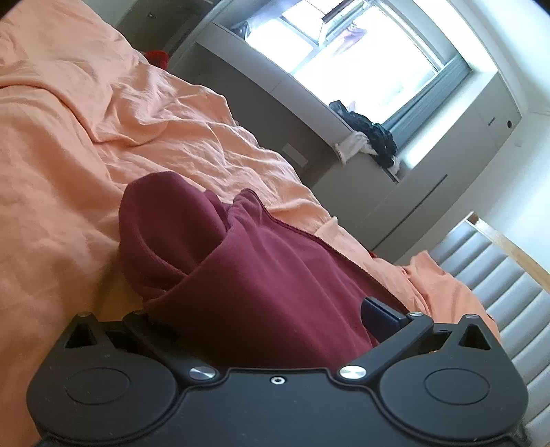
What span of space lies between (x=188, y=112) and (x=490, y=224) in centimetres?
200.2

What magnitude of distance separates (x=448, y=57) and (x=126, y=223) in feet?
9.940

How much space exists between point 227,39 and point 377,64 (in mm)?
1573

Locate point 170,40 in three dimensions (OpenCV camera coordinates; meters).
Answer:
(-0.992, -1.807, 1.660)

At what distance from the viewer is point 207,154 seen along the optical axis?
39.0cm

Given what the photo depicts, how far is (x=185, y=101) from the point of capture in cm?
51.8

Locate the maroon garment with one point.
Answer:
[275,282]

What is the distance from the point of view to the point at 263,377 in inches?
2.40

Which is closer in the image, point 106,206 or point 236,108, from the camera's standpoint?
point 106,206

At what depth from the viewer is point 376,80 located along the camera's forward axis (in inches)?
82.91

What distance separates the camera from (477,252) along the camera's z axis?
117.7 cm

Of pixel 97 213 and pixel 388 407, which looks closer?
pixel 388 407

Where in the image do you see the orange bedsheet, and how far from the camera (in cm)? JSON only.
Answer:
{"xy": [69, 165], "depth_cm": 12.0}

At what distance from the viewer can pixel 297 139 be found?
7.135 ft

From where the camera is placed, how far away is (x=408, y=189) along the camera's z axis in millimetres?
1836

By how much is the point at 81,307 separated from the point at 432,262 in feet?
3.698

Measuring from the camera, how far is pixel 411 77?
2059 mm

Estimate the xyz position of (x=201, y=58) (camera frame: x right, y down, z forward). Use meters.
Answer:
(-0.622, -1.431, 1.615)

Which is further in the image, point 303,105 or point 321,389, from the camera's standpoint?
point 303,105
